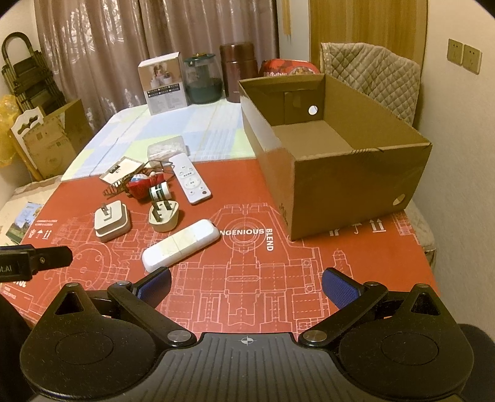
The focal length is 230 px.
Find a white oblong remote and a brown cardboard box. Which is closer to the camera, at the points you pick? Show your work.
White oblong remote: pixel (196, 191), depth ≈ 38.6 cm
Brown cardboard box: pixel (348, 164), depth ≈ 22.9 cm
Depths: 22.9 < 38.6
Closer: brown cardboard box
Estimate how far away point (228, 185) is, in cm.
40.6
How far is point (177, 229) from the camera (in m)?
0.35
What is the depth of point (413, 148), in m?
0.23
